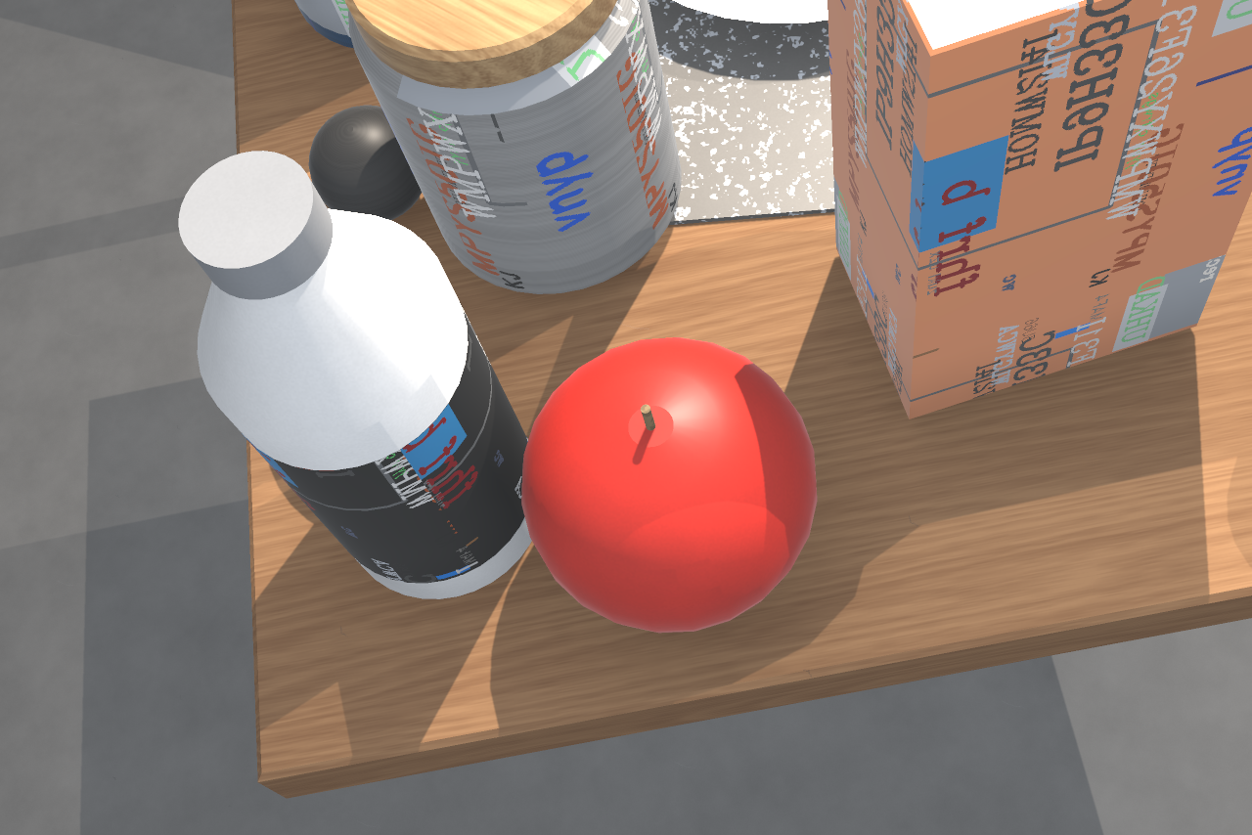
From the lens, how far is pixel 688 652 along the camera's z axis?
42.7cm

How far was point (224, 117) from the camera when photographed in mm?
1472

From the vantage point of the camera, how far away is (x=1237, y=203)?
38.4 cm

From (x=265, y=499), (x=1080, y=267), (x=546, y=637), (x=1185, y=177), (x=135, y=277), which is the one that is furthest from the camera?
(x=135, y=277)

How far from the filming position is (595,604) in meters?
0.393

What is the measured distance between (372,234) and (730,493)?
0.361 ft

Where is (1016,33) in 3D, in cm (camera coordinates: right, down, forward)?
(7.9, -7.8, 29.5)

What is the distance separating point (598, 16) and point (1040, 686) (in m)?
0.848

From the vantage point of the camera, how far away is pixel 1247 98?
34.1 cm

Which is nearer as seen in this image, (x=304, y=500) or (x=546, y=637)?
(x=304, y=500)

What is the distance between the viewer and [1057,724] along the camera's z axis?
1.094 metres

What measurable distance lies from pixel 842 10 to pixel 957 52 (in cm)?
6.9

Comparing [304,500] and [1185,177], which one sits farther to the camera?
[304,500]

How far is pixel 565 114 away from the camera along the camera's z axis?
401 mm

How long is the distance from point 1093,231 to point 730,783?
2.642 feet

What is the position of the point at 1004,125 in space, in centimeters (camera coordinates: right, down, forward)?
(8.3, -6.4, 32.3)

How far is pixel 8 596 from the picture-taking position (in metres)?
1.272

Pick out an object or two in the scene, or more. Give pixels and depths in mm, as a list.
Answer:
- ball [362, 165]: 477 mm
